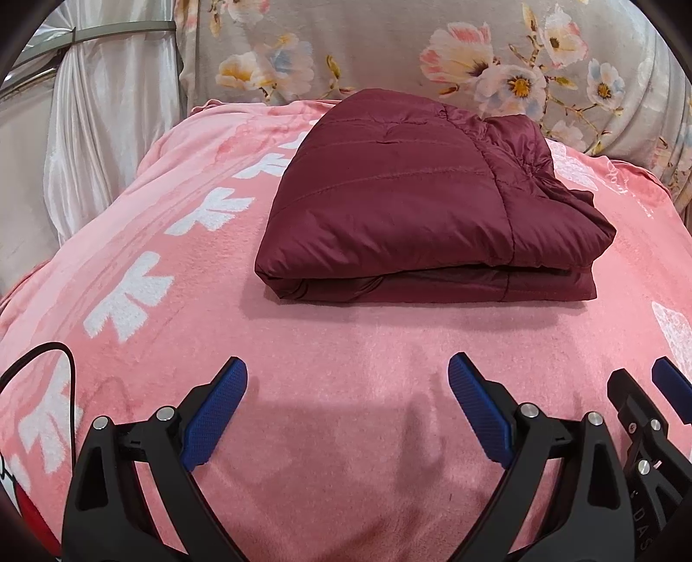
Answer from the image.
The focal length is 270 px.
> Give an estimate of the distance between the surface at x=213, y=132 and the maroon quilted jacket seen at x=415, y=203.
546 mm
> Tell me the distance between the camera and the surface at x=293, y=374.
139 mm
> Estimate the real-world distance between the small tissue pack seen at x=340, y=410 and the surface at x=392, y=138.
Not in this picture
